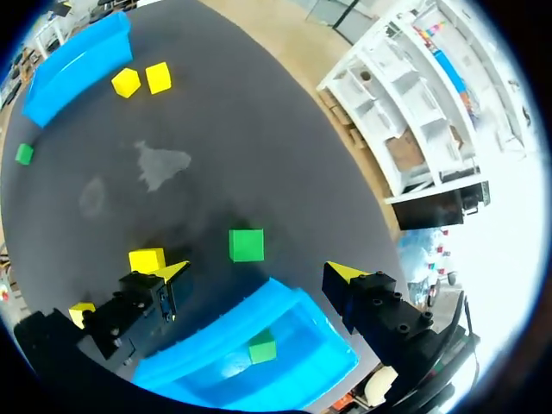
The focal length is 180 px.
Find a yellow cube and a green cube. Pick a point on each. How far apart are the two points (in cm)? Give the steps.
Yellow cube: at (158, 75), depth ~ 16.4 cm
Green cube: at (246, 241), depth ~ 16.3 cm
Offset in the image plane ~ 23.4 cm
Depth offset = 16.4 - 16.3 = 0.1 cm
Distance = sqrt(offset in the image plane**2 + depth offset**2) = sqrt(23.4**2 + 0.1**2) = 23.4 cm
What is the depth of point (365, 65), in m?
0.838
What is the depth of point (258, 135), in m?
0.216
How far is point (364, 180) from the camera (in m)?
0.256
